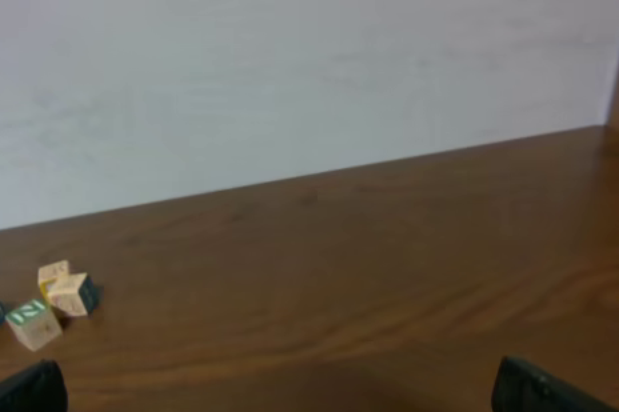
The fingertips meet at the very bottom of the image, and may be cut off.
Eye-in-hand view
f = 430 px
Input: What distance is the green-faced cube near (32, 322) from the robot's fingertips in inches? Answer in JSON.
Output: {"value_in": 14}
